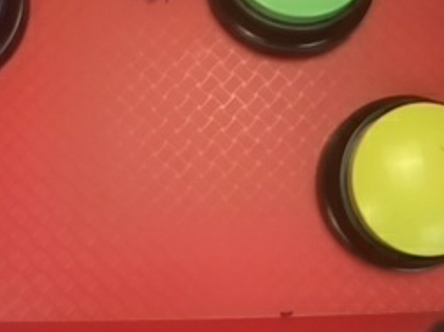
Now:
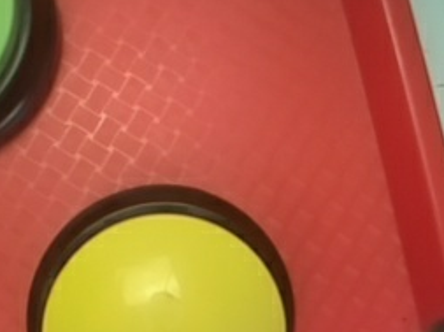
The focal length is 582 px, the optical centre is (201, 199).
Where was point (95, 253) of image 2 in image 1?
[396, 117]
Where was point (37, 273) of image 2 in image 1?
[335, 132]
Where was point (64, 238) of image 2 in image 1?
[363, 112]
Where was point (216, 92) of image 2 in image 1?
out of view
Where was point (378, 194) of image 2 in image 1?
out of view
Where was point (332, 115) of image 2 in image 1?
out of view
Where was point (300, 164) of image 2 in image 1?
out of view
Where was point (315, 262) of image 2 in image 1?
out of view
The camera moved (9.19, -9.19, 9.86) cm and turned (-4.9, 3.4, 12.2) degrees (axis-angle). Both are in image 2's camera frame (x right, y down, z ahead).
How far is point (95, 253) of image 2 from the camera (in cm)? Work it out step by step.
Match in image 1: (396, 117)
Lens distortion: small
Without the rotation = (396, 117) rotated by (4.9, -3.4, -12.2) degrees = (335, 32)
Disparity in x = 335 - 95 = 240 px
Pixels from centre = 335 - 201 = 134 px
Depth = (focal length * move right - pixels from centre * move ahead) / disparity = (582 * 9.19 - 134 * 9.86) / 240 = (5348.58 - 1321.24) / 240 = 4027.34 / 240 = 16.8 cm
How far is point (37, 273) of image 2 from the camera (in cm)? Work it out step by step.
Match in image 1: (335, 132)
Lens distortion: small
Without the rotation = (335, 132) rotated by (4.9, -3.4, -12.2) degrees = (279, 59)
Disparity in x = 279 - 37 = 242 px
Pixels from centre = 279 - 201 = 78 px
Depth = (focal length * move right - pixels from centre * move ahead) / disparity = (582 * 9.19 - 78 * 9.86) / 242 = (5348.58 - 769.08) / 242 = 4579.5 / 242 = 18.9 cm
